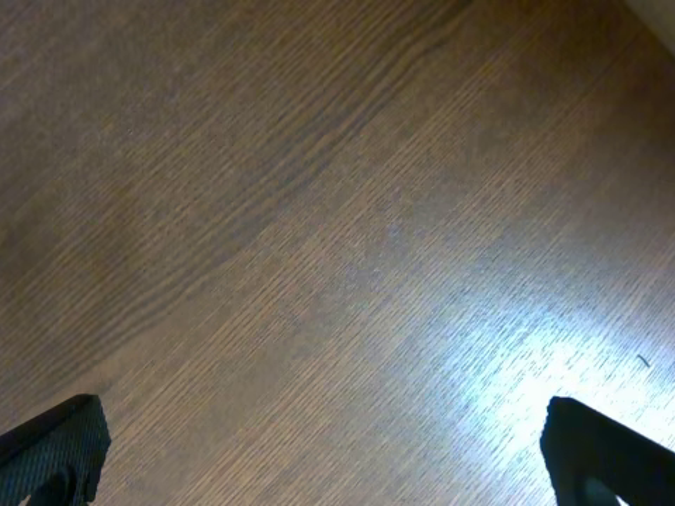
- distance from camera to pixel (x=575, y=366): 0.274 metres
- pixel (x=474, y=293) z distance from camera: 0.265 metres
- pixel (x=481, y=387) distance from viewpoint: 0.263 metres
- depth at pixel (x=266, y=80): 0.252 metres
